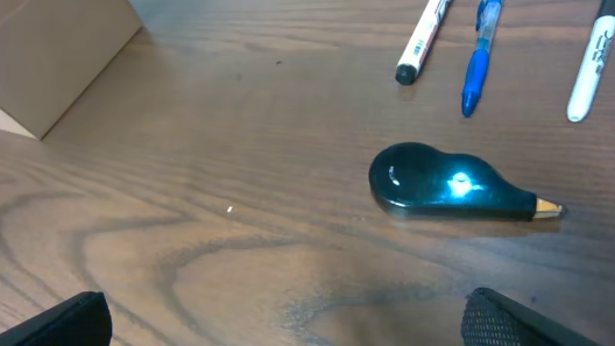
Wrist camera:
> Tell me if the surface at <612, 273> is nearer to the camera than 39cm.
yes
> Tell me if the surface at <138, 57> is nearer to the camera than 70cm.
yes
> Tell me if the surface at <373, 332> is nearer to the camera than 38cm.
yes
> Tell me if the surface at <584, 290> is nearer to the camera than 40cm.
yes
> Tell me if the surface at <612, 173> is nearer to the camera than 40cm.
yes
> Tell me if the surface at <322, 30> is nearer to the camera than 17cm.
no
